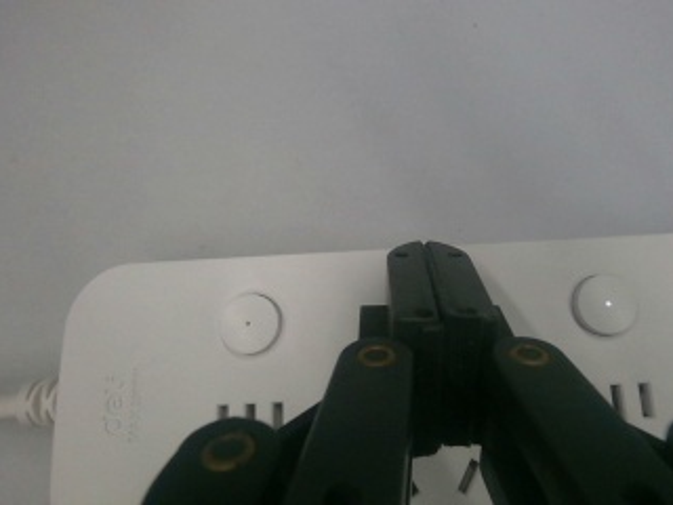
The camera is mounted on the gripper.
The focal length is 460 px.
Prompt: In image pixels, stepping by dx = x of the white power strip minus x of the round button at pixel (604, 304) moves you which way, right or left?
Response: left

Prompt: Drag the white power strip horizontally toward the nearest side edge of the frame. Which of its sides is at the back, left or right?
Response: right

Prompt: If the image were flipped top to bottom before planning, on which side, right or left, would the round button at pixel (604, 304) appear?
Response: right

